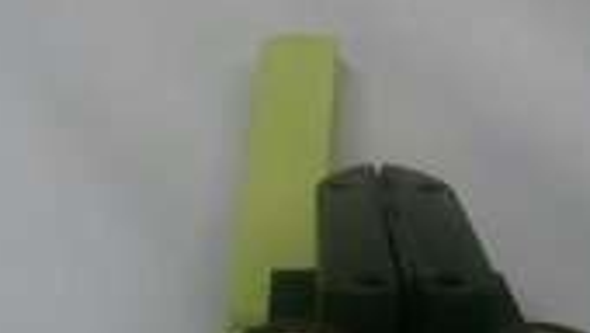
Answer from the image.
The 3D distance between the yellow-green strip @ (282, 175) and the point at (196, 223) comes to 2.5 centimetres.
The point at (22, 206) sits 12.8 centimetres from the camera.
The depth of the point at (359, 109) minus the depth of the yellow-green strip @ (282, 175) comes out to 3.0 centimetres.
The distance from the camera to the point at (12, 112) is 13.9 centimetres.
